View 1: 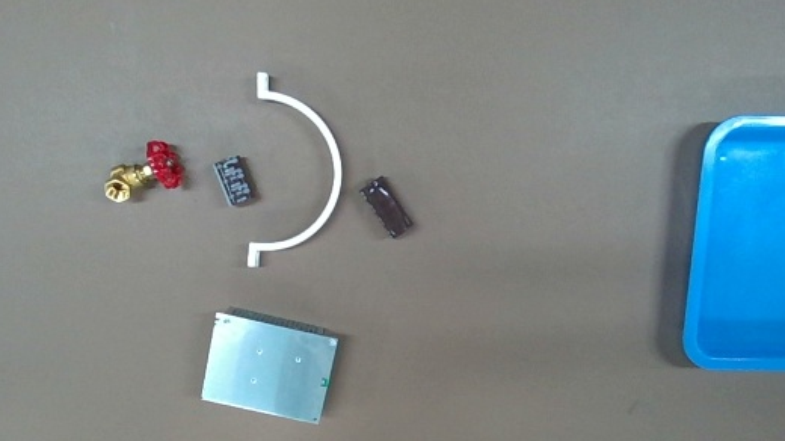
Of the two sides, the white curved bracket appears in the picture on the left.
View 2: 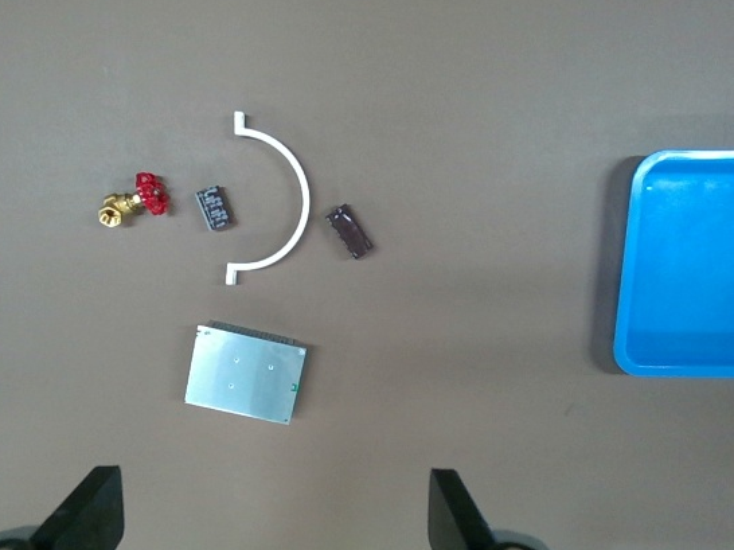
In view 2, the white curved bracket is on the left.
